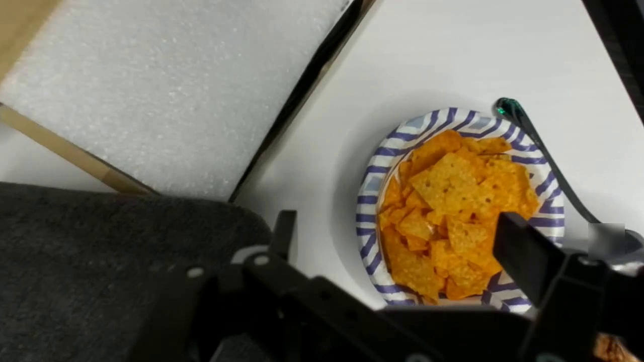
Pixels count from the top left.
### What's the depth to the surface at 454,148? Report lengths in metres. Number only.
0.253

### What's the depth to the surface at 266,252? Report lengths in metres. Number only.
0.119

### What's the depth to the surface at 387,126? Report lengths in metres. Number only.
0.266

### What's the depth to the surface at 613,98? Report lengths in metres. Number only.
0.308

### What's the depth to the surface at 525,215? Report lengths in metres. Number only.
0.259

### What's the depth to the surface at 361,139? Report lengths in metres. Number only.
0.262

